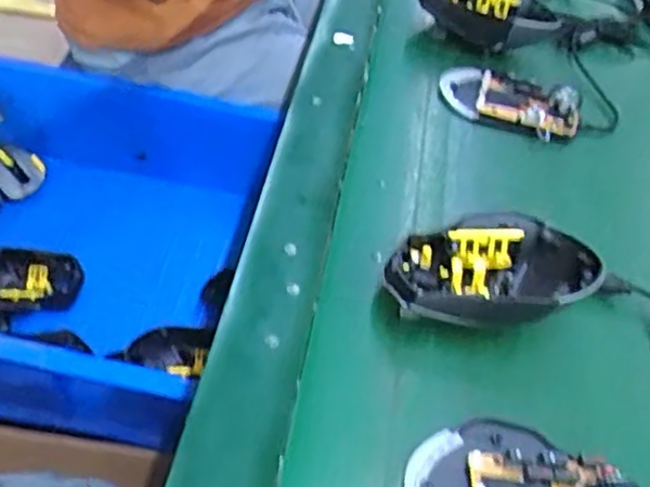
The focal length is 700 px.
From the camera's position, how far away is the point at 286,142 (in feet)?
1.67

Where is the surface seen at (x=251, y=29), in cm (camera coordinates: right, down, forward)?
(-9.2, -26.9, 87.5)

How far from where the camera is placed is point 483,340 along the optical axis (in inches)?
15.67

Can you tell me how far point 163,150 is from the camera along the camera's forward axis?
888mm

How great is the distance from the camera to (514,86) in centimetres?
55.2

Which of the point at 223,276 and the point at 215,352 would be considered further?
the point at 223,276

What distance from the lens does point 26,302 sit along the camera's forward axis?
2.474 ft

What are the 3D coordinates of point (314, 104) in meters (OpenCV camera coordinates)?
(-0.008, -0.106, 0.531)

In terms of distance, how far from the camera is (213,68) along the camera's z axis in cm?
85.0

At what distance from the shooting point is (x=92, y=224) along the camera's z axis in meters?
0.96

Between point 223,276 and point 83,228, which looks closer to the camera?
point 223,276

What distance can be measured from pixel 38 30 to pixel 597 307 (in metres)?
1.73

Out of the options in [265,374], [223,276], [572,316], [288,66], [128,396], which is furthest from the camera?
[288,66]

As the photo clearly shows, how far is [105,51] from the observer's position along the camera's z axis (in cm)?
85.5

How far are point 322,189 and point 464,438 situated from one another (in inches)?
7.58

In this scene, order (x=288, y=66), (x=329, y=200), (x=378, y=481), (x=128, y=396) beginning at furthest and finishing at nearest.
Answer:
(x=288, y=66), (x=128, y=396), (x=329, y=200), (x=378, y=481)

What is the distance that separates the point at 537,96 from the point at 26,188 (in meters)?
0.63

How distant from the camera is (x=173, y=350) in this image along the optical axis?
0.67m

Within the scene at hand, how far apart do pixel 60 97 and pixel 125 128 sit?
86 mm

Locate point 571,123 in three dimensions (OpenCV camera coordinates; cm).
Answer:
(18.7, -9.1, 52.9)

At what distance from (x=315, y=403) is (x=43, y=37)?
1.70 meters

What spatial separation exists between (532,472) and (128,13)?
2.237 ft

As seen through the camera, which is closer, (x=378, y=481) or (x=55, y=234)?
(x=378, y=481)
